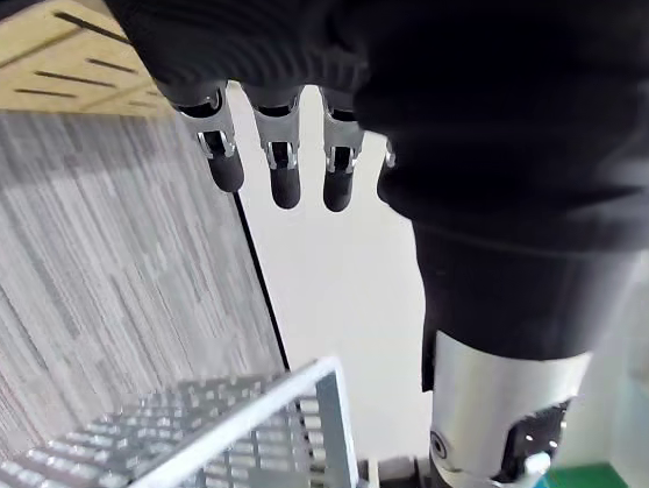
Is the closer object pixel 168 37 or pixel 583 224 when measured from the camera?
pixel 583 224

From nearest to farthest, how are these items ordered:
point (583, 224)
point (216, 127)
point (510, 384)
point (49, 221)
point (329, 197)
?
point (583, 224)
point (510, 384)
point (216, 127)
point (329, 197)
point (49, 221)

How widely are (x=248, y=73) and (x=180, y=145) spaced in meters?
1.274

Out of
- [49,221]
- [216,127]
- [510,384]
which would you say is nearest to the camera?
[510,384]

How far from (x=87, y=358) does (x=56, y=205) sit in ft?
1.141

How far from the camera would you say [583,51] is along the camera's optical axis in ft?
0.142

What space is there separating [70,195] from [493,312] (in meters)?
1.012

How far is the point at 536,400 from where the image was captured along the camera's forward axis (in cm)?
7.3

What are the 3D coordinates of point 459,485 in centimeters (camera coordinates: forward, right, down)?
(10.2, 4.1, 7.4)

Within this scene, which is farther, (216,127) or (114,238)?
(114,238)

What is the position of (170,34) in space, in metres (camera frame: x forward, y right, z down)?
(0.076, -0.031, -0.042)

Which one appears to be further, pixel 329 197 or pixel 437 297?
pixel 329 197

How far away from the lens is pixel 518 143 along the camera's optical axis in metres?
0.050

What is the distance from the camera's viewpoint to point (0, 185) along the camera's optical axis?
0.730 meters

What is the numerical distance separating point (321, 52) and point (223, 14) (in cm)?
1.8

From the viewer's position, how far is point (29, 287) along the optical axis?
0.752 meters

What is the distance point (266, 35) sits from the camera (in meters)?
0.069

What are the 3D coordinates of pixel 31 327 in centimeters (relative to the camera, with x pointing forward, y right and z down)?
(74.1, -57.6, 16.7)

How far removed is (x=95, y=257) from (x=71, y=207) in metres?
0.126

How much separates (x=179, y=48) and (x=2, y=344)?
861 millimetres

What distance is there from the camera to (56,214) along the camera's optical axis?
82.9 cm

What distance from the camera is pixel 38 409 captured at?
2.395 feet

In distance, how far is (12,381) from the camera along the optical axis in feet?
2.271
